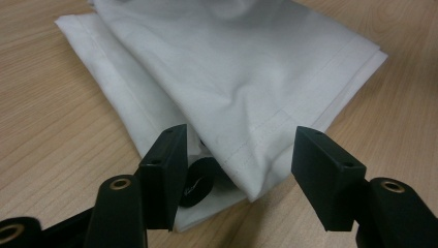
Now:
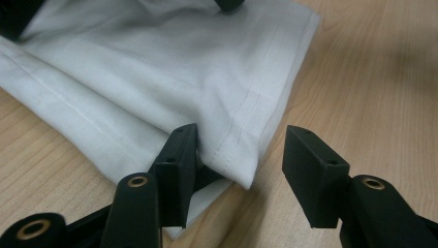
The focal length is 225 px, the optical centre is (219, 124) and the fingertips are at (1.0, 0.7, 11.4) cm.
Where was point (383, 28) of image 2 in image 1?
[427, 52]
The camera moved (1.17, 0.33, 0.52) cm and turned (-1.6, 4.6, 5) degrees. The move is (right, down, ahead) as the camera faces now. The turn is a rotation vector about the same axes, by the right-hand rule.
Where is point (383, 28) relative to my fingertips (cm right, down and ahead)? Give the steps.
Same point in image 1: (427, 52)
Lens distortion: small
Without the rotation = (427, 52) rotated by (1.6, -4.6, -5) degrees = (391, 34)
Disparity in x = 391 - 383 = 8 px, too small to triangulate
Estimated depth ~ 23.3 cm
Right of the camera ~ 17.3 cm
Down from the camera ~ -10.1 cm
Offset = (right, down, depth) - fingertips = (17.3, -10.1, 23.3) - (1.0, 0.7, 11.4) = (16.3, -10.8, 11.9) cm
Between the fingers? no
